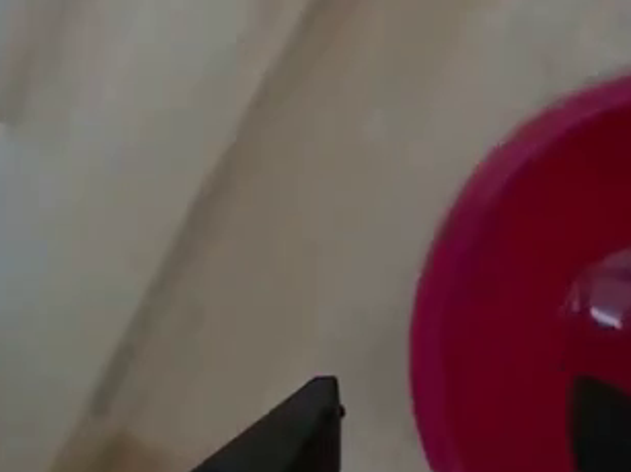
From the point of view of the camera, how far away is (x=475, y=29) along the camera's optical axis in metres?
0.193

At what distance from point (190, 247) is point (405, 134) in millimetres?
74

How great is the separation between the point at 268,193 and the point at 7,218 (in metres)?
0.086

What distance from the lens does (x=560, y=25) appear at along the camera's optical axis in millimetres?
187

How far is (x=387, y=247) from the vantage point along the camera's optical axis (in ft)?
0.639

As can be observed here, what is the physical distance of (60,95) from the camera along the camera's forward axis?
224 mm

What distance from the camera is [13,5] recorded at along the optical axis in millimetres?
230

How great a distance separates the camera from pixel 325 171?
0.201 metres

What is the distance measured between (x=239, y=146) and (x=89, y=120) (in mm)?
50

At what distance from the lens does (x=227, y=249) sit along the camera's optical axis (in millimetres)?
207

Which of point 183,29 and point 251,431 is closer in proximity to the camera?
point 251,431

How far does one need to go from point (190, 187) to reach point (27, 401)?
0.282ft

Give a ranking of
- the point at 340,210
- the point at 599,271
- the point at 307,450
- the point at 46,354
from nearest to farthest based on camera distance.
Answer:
1. the point at 307,450
2. the point at 599,271
3. the point at 340,210
4. the point at 46,354

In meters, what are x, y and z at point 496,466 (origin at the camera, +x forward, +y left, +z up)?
(0.147, -0.042, -0.054)

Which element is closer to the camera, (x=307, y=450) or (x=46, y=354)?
(x=307, y=450)

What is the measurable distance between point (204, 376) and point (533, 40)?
0.456 feet

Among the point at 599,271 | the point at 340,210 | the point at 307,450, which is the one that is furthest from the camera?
the point at 340,210

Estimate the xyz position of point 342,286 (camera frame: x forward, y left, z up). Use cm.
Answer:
(19.7, -0.8, -1.5)

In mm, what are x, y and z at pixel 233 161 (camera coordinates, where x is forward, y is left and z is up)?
(208, 24, 22)

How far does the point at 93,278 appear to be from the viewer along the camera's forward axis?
21.7cm

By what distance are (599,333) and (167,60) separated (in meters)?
0.153

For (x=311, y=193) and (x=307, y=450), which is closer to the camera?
(x=307, y=450)

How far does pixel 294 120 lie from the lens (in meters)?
0.204
